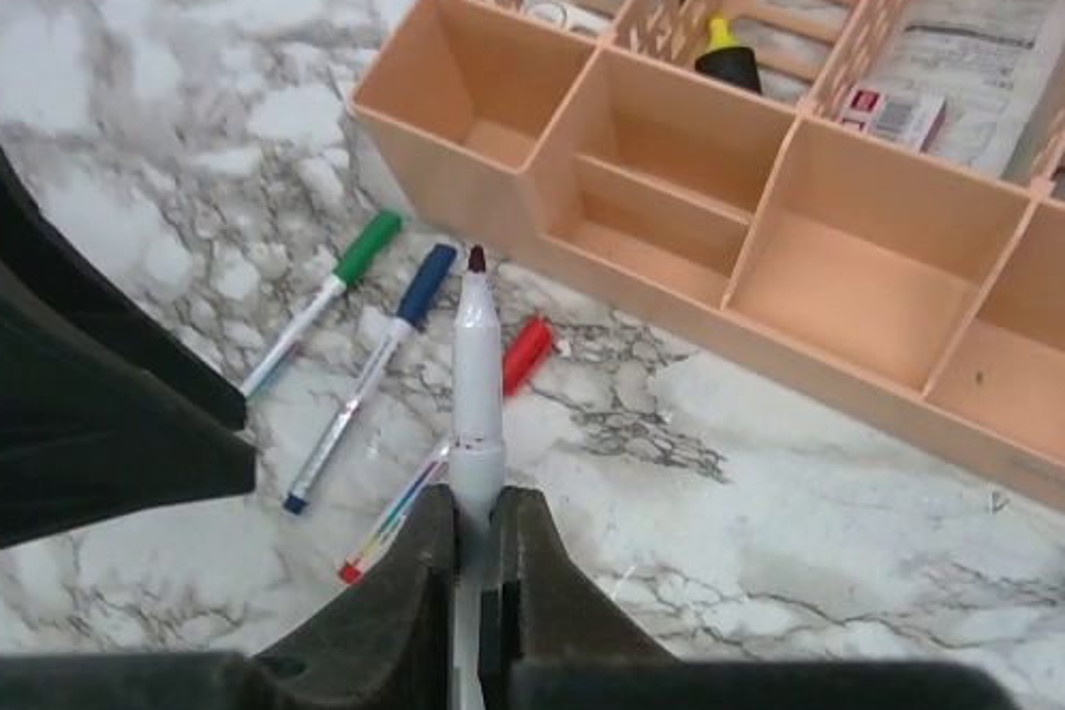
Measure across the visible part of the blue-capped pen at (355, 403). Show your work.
Real size ≈ 13.9 cm
Edges: (292, 512), (447, 247)
Size in pixels = sqrt((447 - 292)^2 + (512 - 247)^2) = 307 px
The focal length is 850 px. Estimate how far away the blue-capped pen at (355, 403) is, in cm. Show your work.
Distance from the camera = focal length * real size / size in pixels = 850 * 13.9 / 307 = 38.5 cm
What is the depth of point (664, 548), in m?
0.342
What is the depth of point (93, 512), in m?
0.212
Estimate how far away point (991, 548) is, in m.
0.318
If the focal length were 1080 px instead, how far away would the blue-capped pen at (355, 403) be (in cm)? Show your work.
Distance from the camera = focal length * real size / size in pixels = 1080 * 13.9 / 307 = 48.9 cm
